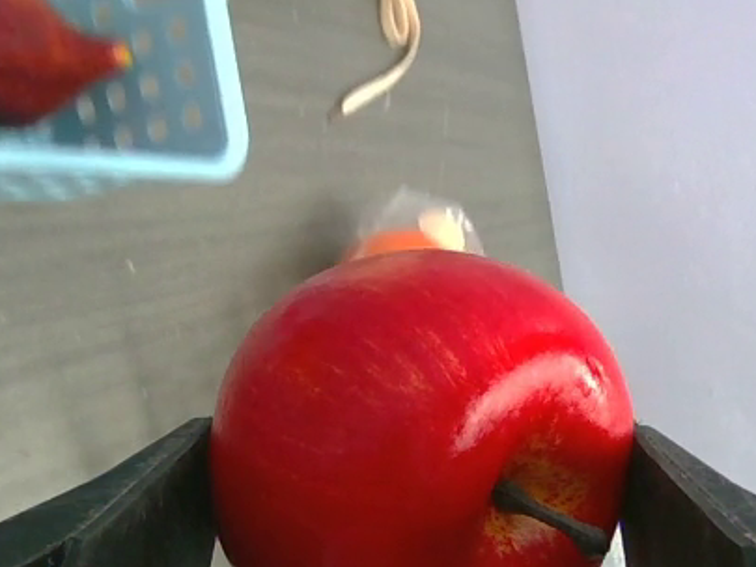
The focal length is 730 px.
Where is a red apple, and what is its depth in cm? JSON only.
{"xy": [417, 379], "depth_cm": 10.4}
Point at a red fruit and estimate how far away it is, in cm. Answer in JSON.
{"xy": [10, 62], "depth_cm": 22.0}
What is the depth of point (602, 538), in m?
0.11
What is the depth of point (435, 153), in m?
0.57
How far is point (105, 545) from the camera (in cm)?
9.0
